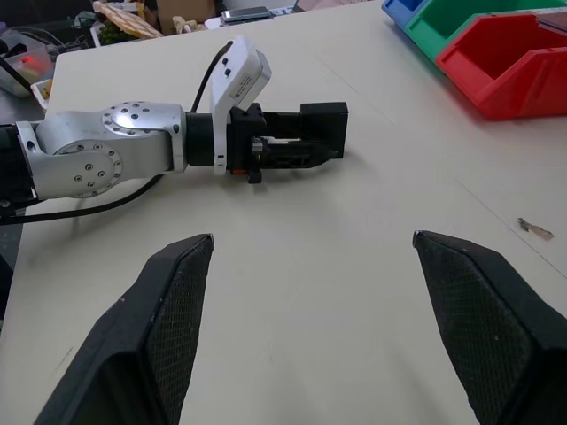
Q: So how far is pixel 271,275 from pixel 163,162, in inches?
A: 5
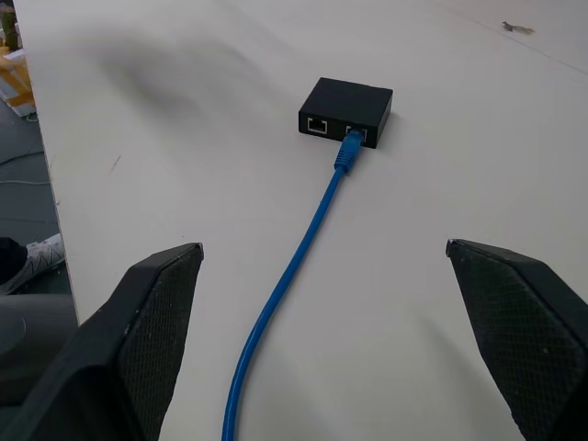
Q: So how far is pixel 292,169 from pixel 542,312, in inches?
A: 7
